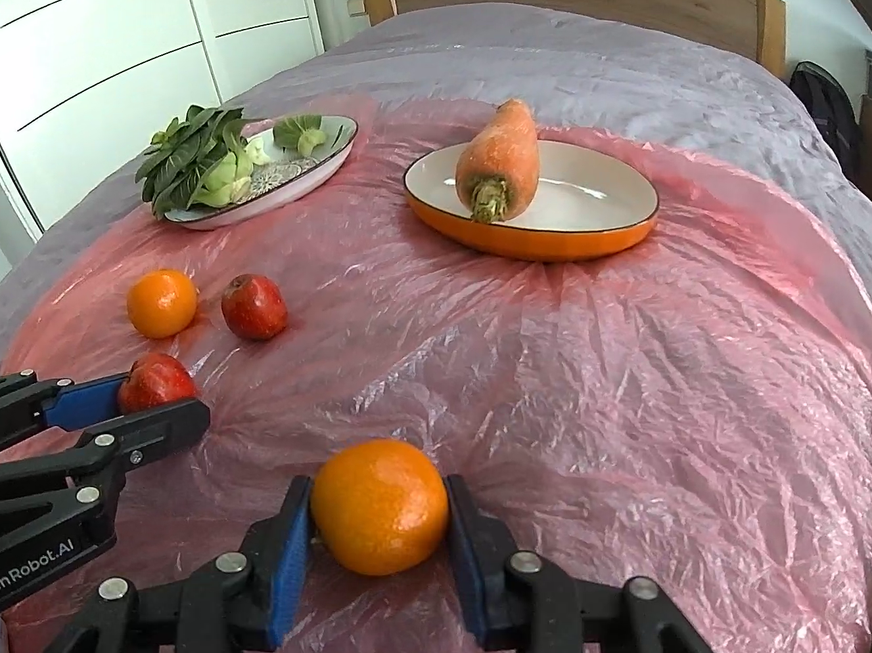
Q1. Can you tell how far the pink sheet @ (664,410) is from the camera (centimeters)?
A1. 11.4 centimeters

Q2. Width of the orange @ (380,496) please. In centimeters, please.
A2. 3.5 centimeters

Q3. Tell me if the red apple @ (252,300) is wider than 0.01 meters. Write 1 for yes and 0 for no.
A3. 1

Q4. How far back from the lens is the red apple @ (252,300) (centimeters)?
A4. 17.4 centimeters

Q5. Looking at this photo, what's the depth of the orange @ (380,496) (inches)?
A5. 3.9 inches

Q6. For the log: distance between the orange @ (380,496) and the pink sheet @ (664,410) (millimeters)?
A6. 101 millimeters

